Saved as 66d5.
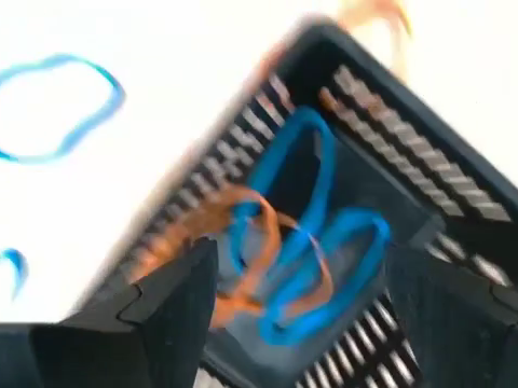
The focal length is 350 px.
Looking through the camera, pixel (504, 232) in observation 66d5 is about 119 mm away.
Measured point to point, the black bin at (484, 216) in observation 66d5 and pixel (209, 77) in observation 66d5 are 123 mm apart.
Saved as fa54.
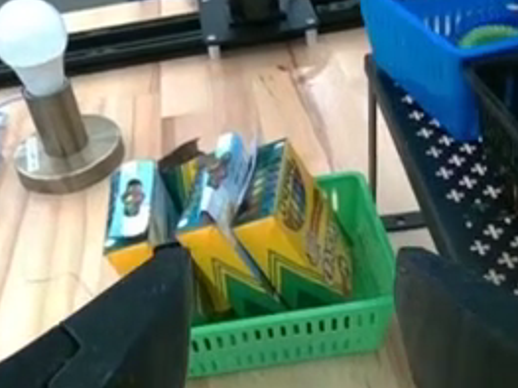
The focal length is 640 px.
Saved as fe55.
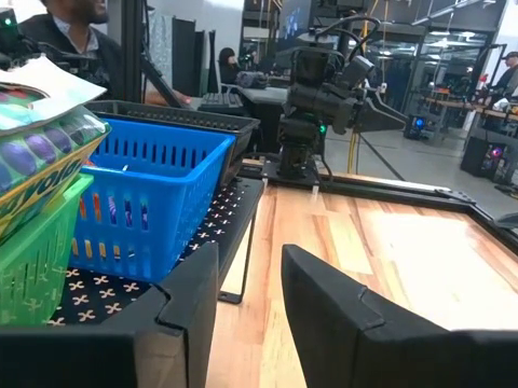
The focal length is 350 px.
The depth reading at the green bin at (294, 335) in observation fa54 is 366 mm.
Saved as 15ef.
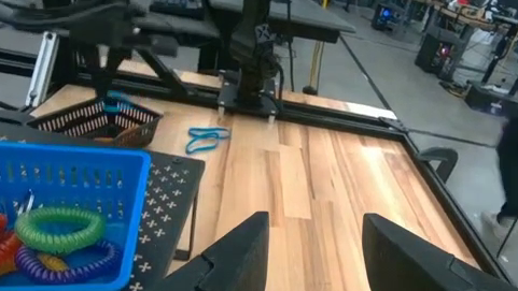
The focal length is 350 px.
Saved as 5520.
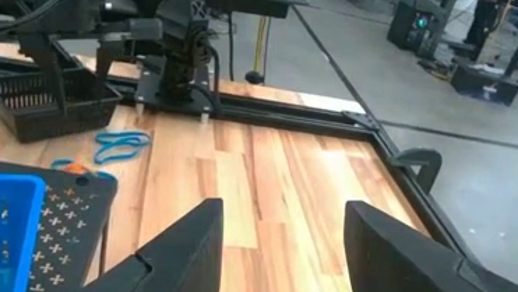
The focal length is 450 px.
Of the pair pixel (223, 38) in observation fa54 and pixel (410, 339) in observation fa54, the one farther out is pixel (223, 38) in observation fa54.
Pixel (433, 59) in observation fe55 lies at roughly 5149 mm from the camera.
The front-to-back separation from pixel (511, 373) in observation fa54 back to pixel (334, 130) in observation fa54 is 489 mm.
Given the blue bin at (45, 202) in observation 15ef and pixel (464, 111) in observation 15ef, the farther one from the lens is pixel (464, 111) in observation 15ef.
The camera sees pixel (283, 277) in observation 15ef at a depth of 411 mm.
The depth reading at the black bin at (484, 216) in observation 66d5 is 124 mm.
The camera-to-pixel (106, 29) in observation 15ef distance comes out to 420 mm.
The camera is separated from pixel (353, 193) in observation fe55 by 770 mm.
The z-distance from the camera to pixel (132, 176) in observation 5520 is 586 mm.
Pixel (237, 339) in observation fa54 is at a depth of 362 mm.
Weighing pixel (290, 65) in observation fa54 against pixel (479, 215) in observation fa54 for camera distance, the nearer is pixel (479, 215) in observation fa54.
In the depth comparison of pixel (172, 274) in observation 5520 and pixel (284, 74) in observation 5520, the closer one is pixel (172, 274) in observation 5520.
